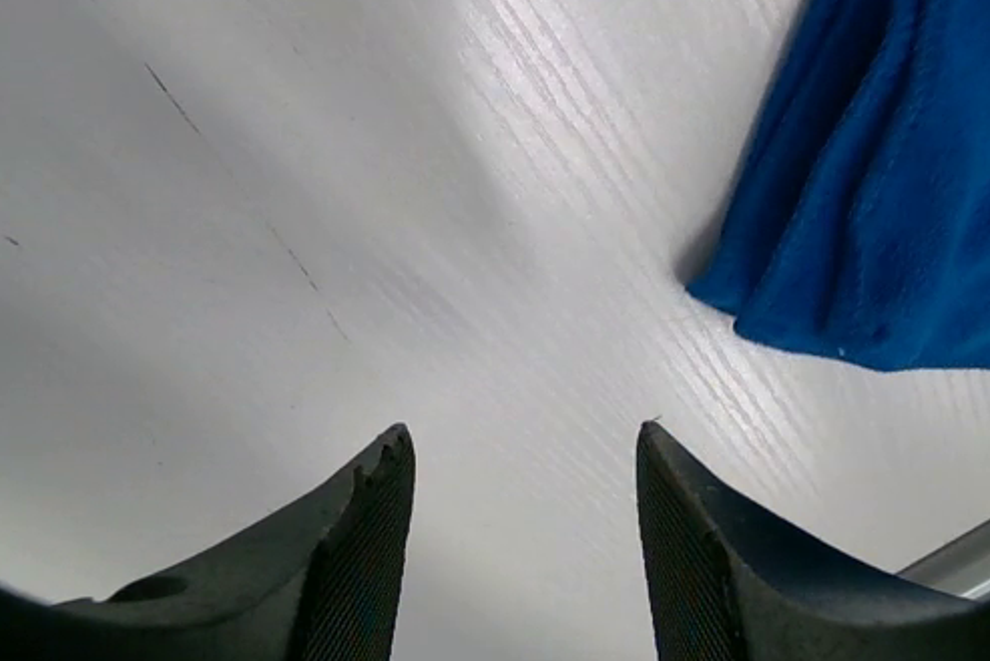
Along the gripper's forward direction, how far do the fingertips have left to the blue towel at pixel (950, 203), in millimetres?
~54 mm.
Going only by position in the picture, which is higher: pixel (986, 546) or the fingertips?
The fingertips.
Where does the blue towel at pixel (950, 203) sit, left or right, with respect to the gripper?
Right.
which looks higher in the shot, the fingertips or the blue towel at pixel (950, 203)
The blue towel at pixel (950, 203).
